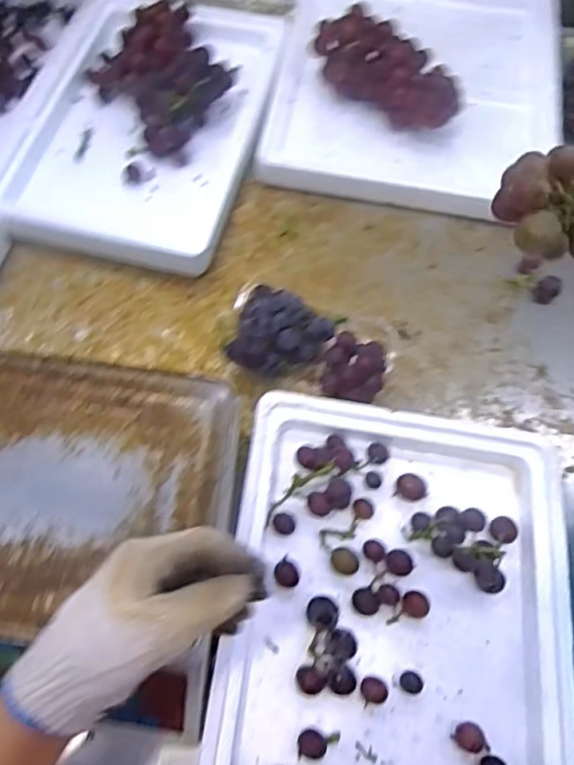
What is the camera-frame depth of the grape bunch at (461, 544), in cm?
54.9
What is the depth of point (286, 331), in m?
0.602
